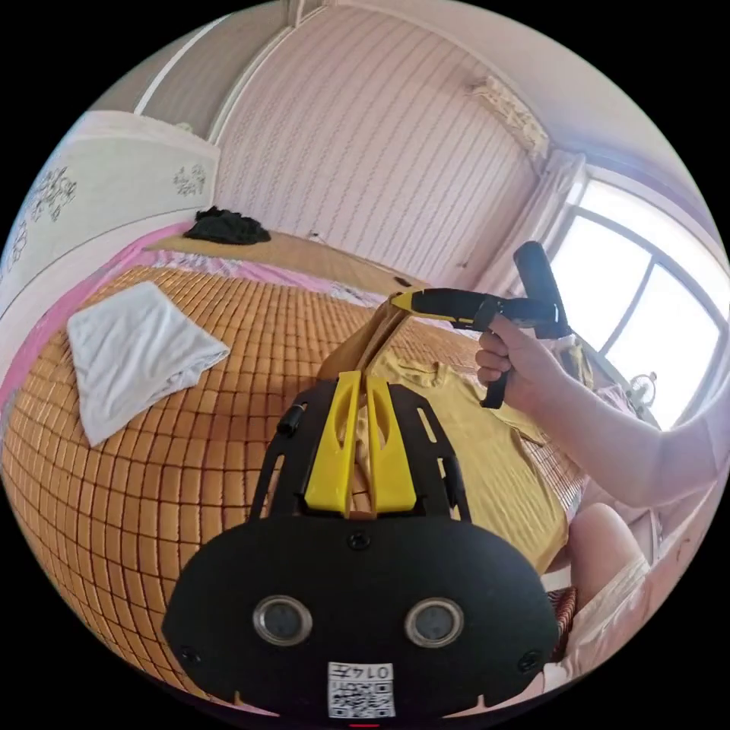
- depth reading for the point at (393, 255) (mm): 1599
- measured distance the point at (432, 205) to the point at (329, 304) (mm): 1522
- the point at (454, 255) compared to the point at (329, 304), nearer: point at (329, 304)
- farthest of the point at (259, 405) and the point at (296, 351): point at (296, 351)
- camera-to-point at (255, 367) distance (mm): 320
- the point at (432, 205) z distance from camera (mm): 1380
